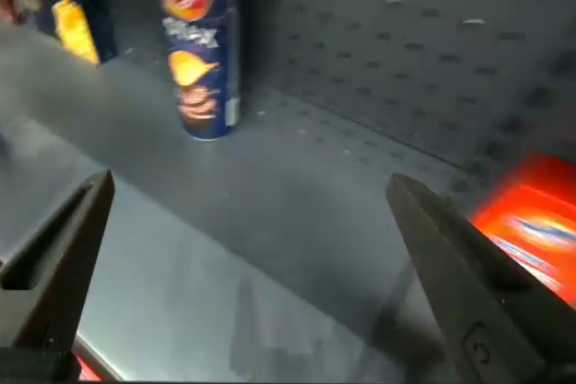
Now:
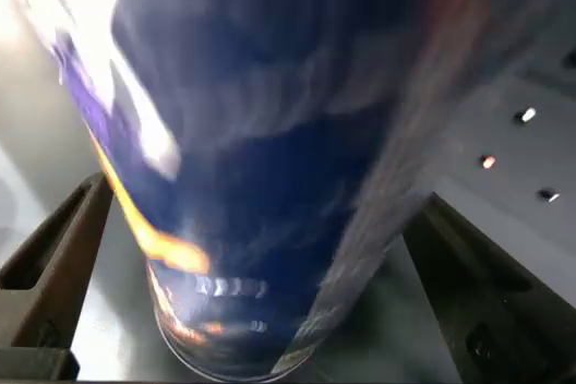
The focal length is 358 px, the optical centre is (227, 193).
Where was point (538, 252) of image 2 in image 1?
[287, 138]
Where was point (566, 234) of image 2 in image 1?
[293, 129]
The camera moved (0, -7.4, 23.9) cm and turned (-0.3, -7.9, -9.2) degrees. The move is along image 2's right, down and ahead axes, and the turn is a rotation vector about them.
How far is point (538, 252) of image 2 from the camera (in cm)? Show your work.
Match in image 1: (287, 138)
Lens distortion: small
Without the rotation = (287, 138) rotated by (0.3, 7.9, 9.2) degrees = (348, 149)
Shift in x = 348 − 538 = -190 px
Pixels from centre = 348 − 227 = 121 px
Depth = (focal length × move right − pixels from centre × move ahead) ÷ shift = (358 × 0 − 121 × 23.9) ÷ (-190) = (0 − 2891.9) ÷ (-190) = -2891.9 ÷ (-190) = 15.2 cm
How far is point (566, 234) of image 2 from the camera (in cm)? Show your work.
Match in image 1: (293, 129)
Lens distortion: small
Without the rotation = (293, 129) rotated by (0.3, 7.9, 9.2) degrees = (356, 140)
Shift in x = 356 − 566 = -210 px
Pixels from centre = 356 − 227 = 129 px
Depth = (focal length × move right − pixels from centre × move ahead) ÷ shift = (358 × 0 − 129 × 23.9) ÷ (-210) = (0 − 3083.1) ÷ (-210) = -3083.1 ÷ (-210) = 14.7 cm
